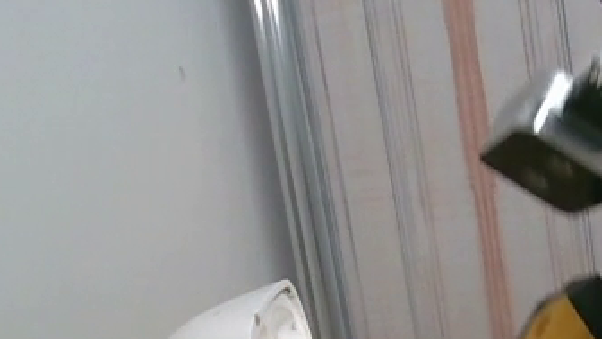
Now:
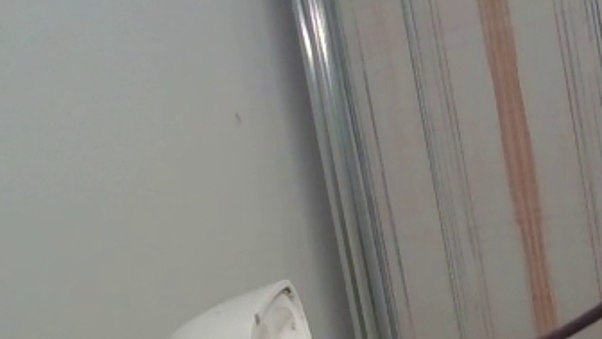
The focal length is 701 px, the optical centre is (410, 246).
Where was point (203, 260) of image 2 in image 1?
[142, 219]
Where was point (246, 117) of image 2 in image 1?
[189, 69]
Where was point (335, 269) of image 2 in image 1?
[282, 232]
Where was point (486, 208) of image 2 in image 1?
[439, 172]
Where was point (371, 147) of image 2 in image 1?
[322, 106]
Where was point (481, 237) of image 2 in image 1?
[433, 201]
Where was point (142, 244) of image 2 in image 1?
[76, 200]
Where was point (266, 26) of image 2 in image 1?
out of view
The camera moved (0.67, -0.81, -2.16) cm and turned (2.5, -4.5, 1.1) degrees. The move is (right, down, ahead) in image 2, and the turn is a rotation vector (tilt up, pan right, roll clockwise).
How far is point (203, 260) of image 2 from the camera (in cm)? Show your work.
Same point in image 1: (142, 219)
Lens distortion: small
Without the rotation = (142, 219) rotated by (-2.5, 4.5, -1.1) degrees = (203, 254)
Parallax in y = 254 - 260 = -6 px, too small to triangulate
Depth by eye ≈ 82.9 cm
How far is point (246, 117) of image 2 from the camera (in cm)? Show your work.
Same point in image 1: (189, 69)
Lens distortion: small
Without the rotation = (189, 69) rotated by (-2.5, 4.5, -1.1) degrees = (247, 108)
Parallax in y = 108 - 117 = -9 px, too small to triangulate
Depth by eye ≈ 90.6 cm
